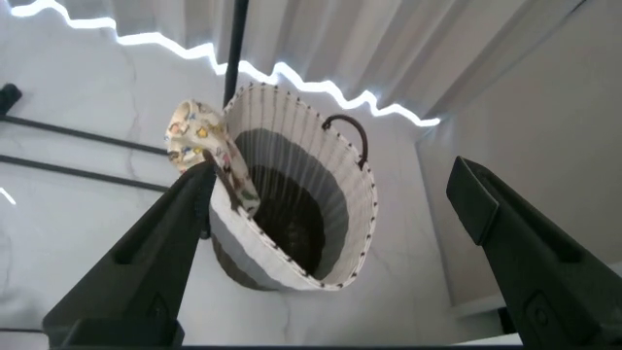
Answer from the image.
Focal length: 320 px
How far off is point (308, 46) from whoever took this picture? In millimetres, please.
1209 mm or so.
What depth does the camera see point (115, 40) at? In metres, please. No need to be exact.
The depth is 1.24 m.
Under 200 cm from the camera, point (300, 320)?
Yes
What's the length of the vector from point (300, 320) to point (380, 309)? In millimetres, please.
297 mm
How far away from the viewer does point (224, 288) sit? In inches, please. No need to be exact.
37 in from the camera.
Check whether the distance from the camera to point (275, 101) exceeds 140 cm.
No
